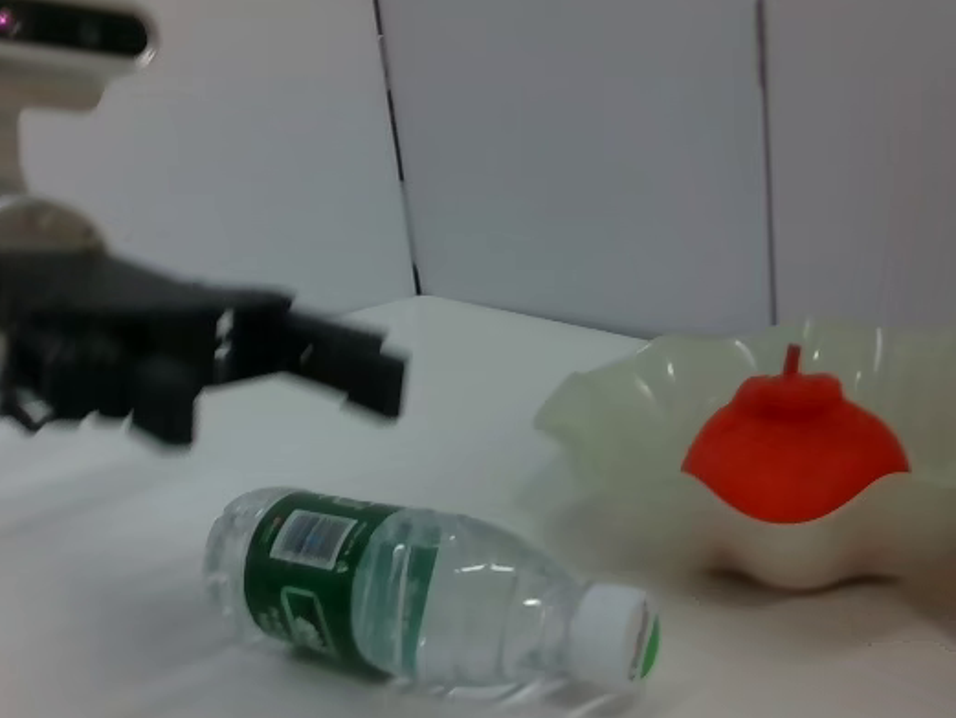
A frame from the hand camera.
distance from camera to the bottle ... 15 inches.
